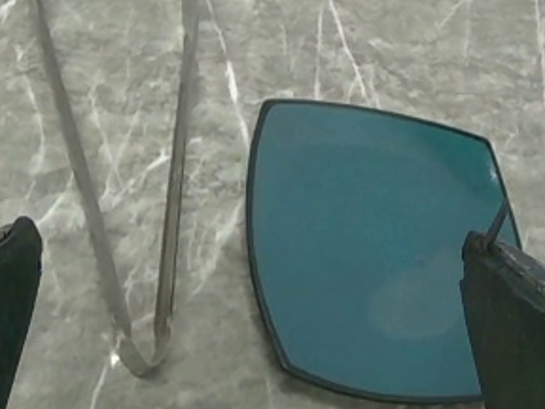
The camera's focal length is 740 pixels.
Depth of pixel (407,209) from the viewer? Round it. Approximately 46 cm
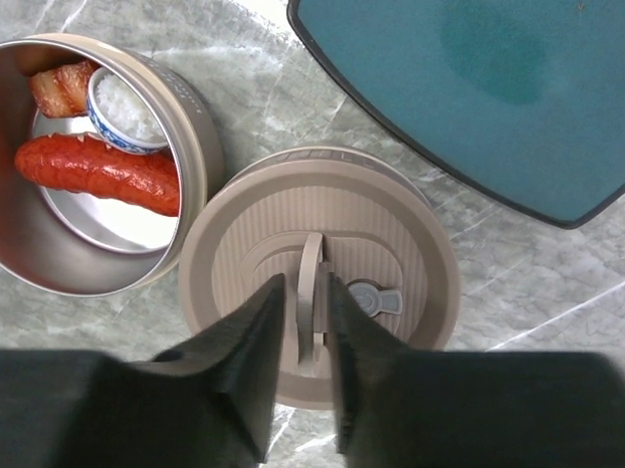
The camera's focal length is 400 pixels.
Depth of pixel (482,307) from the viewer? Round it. Approximately 22 cm
